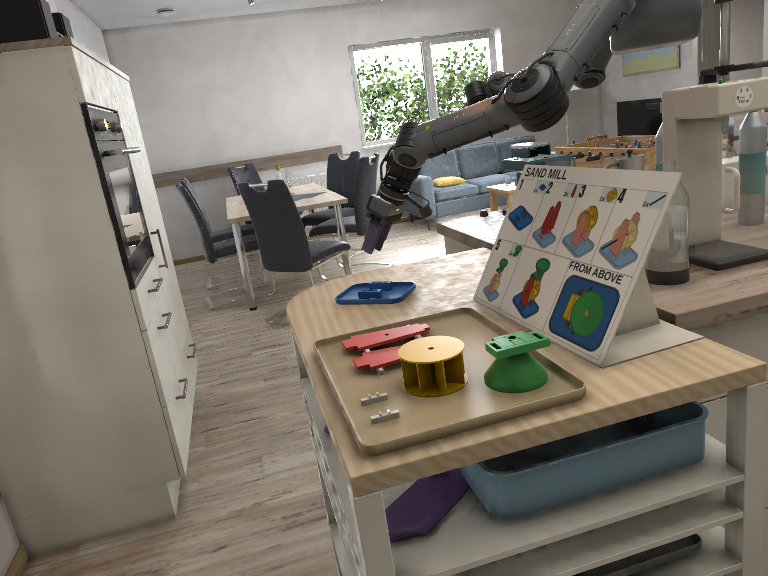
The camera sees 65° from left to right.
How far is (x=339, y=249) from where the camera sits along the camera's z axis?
170.16 inches

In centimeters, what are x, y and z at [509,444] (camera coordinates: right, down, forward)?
(15.8, 19.7, 75.7)

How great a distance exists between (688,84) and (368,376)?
6.688 metres

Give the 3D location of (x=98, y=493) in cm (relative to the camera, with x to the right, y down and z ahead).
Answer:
(-100.7, 72.4, 211.9)

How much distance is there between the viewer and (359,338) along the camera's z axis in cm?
110.4

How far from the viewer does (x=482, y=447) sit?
29.44 inches

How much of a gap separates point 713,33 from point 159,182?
626.2cm

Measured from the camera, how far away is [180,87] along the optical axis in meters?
6.518

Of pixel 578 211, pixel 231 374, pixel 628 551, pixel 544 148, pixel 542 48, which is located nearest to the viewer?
pixel 628 551

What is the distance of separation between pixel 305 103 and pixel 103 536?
220.63 inches

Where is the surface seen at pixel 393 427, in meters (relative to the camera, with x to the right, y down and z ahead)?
(0.013, 0.186, 0.803)

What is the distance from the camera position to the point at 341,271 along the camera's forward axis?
18.067 ft

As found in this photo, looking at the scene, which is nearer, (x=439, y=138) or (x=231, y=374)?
(x=439, y=138)

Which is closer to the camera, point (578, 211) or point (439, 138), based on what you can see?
point (578, 211)

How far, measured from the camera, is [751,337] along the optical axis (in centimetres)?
111.1

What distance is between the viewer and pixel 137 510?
7.118 feet

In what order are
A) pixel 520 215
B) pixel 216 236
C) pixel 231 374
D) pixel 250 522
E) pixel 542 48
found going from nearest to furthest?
1. pixel 520 215
2. pixel 250 522
3. pixel 231 374
4. pixel 216 236
5. pixel 542 48

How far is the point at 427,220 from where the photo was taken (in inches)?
265.31

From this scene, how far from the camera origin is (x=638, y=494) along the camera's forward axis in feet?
2.836

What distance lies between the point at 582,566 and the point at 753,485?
288mm

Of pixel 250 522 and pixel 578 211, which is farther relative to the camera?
pixel 250 522

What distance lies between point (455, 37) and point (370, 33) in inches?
42.13

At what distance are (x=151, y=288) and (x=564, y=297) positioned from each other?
1.761 meters
